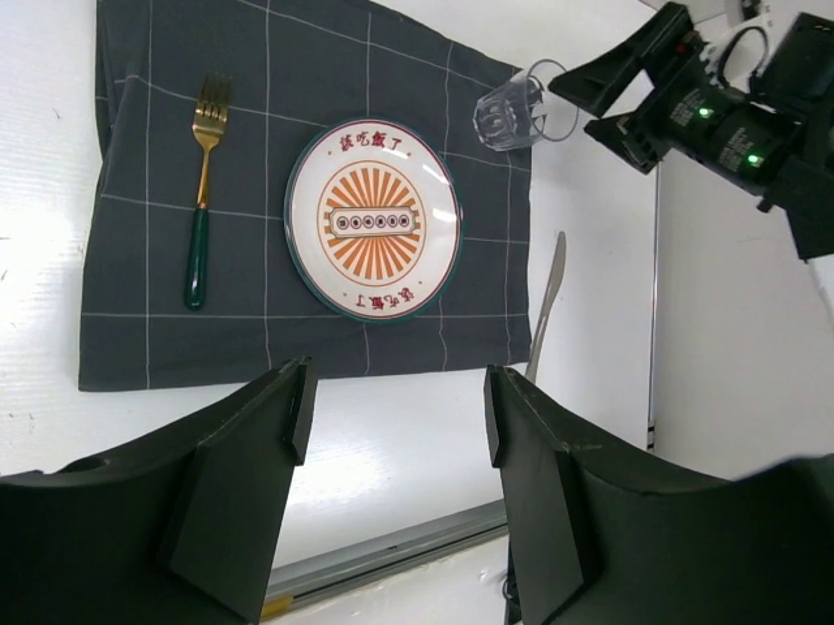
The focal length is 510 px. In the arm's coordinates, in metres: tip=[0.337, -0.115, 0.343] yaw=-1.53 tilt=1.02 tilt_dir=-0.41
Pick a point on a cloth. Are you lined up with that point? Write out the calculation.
Cloth: pixel (310, 65)
Going straight down, the gripper lands at: (177, 333)
Offset right in the picture: about 0.108 m
Offset up in the picture: about 0.244 m
Picture right, in the arm's axes = (cos(yaw), sin(yaw)) = (cos(-1.53), sin(-1.53)) = (0.041, -0.999)
Picture up, in the arm's axes = (-sin(yaw), cos(yaw)) = (0.999, 0.041)
Move = offset right * picture right + offset up * picture up = 0.108 * (0.041, -0.999) + 0.244 * (0.999, 0.041) = (0.248, -0.098) m
Target = tip + move = (0.337, -0.115) + (0.248, -0.098) = (0.585, -0.213) m
Length of the move = sqrt(0.248^2 + (-0.098)^2) = 0.267 m
Lined up (within 0.02 m)? 0.267 >= 0.02, so no
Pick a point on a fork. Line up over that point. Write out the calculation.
Fork: pixel (213, 103)
Going straight down, the gripper lands at: (177, 333)
Offset right in the picture: about 0.023 m
Offset up in the picture: about 0.189 m
Picture right, in the arm's axes = (cos(yaw), sin(yaw)) = (cos(-1.53), sin(-1.53)) = (0.041, -0.999)
Picture up, in the arm's axes = (-sin(yaw), cos(yaw)) = (0.999, 0.041)
Move = offset right * picture right + offset up * picture up = 0.023 * (0.041, -0.999) + 0.189 * (0.999, 0.041) = (0.190, -0.015) m
Target = tip + move = (0.337, -0.115) + (0.190, -0.015) = (0.527, -0.130) m
Length of the move = sqrt(0.190^2 + (-0.015)^2) = 0.191 m
Lined up to begin with (within 0.02 m)? 0.191 >= 0.02, so no
